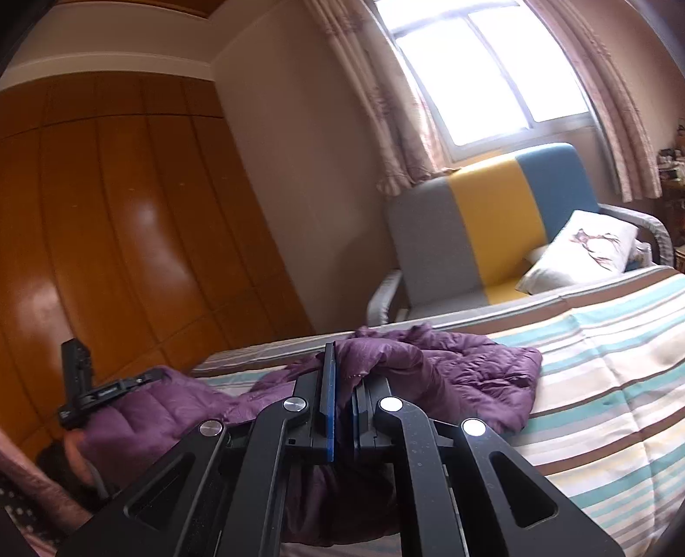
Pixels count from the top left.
(1) How far back from the lens is the spot at pixel x=450, y=128? Tell me briefly.
Solution: The spot at pixel x=450, y=128 sits about 1.30 metres away.
(2) Work out how far the spot at pixel x=192, y=349 is from the camera's viewpoint. Tell me briefly.
Solution: Around 1.22 metres.
(3) The spot at pixel x=302, y=208 or the spot at pixel x=413, y=227, farther from camera? Tell me briefly.
Solution: I think the spot at pixel x=302, y=208.
(4) which is nearer, the spot at pixel x=418, y=421 or the spot at pixel x=484, y=114
Tell me briefly.
Solution: Looks like the spot at pixel x=418, y=421.
(5) Compute the depth of the spot at pixel x=437, y=98 in camera coordinates. Tell me briefly.
Solution: 1.25 metres.
(6) Could you work out the distance between the spot at pixel x=302, y=208 and the spot at pixel x=192, y=349? Tell me briefly.
Solution: approx 1.16 metres
